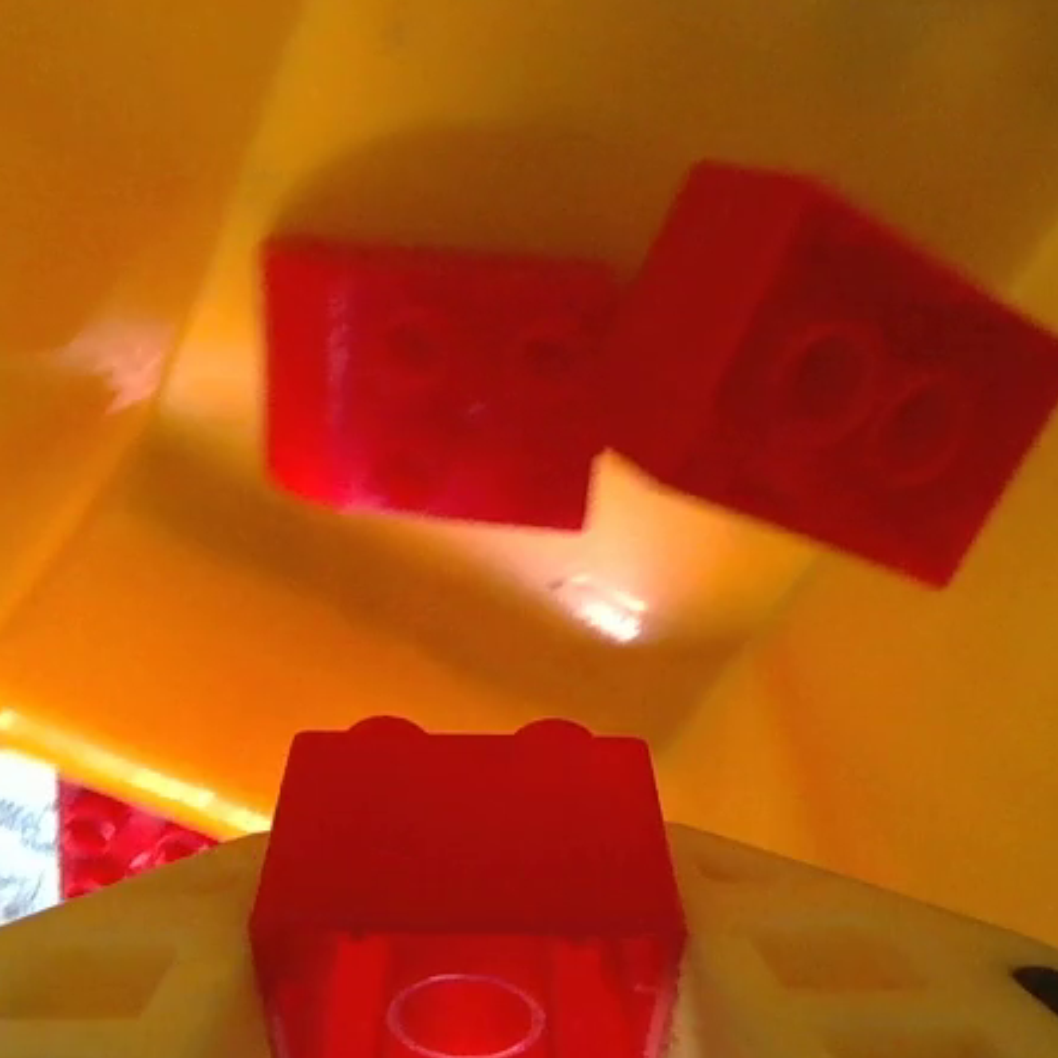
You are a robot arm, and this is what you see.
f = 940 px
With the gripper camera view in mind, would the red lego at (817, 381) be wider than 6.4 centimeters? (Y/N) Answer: N
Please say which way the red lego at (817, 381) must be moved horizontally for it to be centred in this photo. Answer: left
